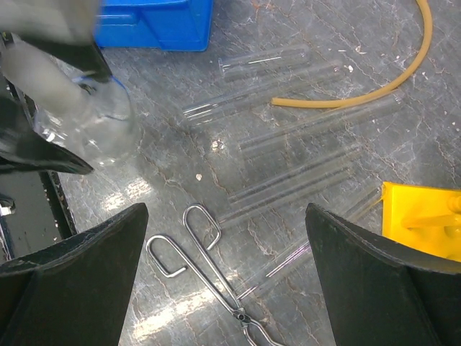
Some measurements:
[INFO] end effector tip to the blue bin located at (166, 24) distance: 22 centimeters
[INFO] the tan rubber tube located at (301, 104) along-axis offset from the gripper tips: 17 centimeters
[INFO] required lateral move for the tan rubber tube located at (301, 104): Right
